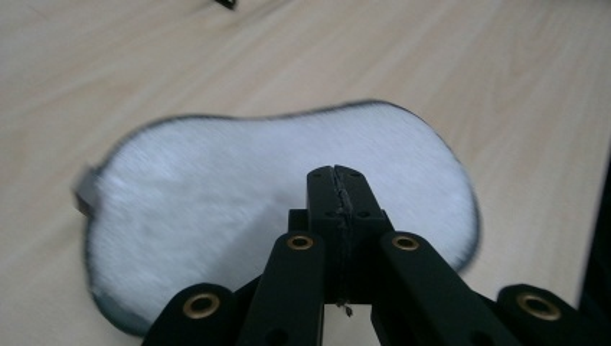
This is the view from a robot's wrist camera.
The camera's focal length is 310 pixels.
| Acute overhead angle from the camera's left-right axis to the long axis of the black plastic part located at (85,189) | 71° |
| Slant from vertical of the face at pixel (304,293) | 46° |
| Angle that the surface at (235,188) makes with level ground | 2° |
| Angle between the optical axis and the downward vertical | 30° |
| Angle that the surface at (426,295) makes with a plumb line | 44° |
